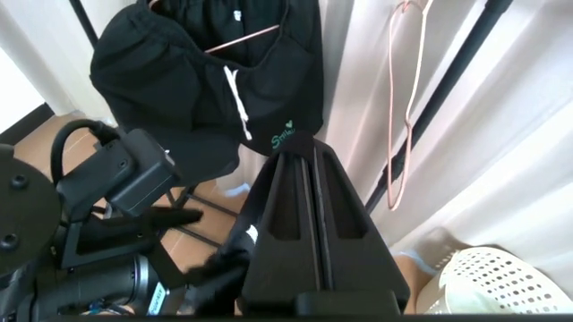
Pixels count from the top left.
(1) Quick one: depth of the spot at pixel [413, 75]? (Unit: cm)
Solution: about 63.6 cm
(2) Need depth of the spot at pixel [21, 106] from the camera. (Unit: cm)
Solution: about 139.2 cm
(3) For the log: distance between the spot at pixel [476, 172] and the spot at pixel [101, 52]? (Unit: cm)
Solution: about 84.1 cm
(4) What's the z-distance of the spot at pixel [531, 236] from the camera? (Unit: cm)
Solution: about 88.8 cm
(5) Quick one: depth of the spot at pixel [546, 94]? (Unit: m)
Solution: about 0.545 m
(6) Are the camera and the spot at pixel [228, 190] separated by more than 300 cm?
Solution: no
